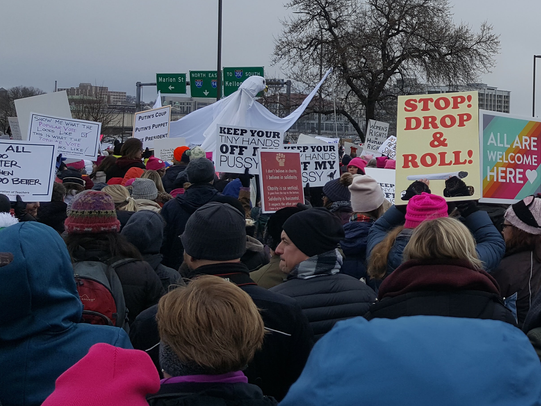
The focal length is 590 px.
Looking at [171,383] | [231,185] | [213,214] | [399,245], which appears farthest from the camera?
[231,185]

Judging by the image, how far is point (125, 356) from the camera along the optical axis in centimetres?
159

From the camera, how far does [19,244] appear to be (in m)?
2.11

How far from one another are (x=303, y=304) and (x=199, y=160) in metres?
3.12

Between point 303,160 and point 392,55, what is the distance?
22.2 m

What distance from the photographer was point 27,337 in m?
2.14

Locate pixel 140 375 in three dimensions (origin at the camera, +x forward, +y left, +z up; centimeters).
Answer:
(158, 35, -46)

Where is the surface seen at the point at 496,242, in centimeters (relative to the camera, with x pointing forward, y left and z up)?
(366, -140, -24)

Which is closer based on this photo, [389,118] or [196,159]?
[196,159]

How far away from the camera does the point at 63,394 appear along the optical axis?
4.98ft

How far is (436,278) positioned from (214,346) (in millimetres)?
1051

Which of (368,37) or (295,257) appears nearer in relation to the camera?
(295,257)

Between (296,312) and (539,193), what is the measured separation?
7.27 feet

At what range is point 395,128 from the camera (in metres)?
36.5

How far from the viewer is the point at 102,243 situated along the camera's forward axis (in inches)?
124

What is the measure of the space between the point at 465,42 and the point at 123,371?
29217 mm

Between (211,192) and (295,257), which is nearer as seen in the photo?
(295,257)

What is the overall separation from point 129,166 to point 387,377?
7.47 meters

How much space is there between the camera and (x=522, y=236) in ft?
11.7

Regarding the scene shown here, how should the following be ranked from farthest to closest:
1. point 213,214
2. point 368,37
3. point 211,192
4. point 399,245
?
point 368,37 > point 211,192 > point 399,245 > point 213,214

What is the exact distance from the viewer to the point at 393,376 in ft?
3.39

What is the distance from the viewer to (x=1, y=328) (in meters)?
2.10

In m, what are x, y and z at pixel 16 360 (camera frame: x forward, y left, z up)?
(2.12, 0.91, -0.56)
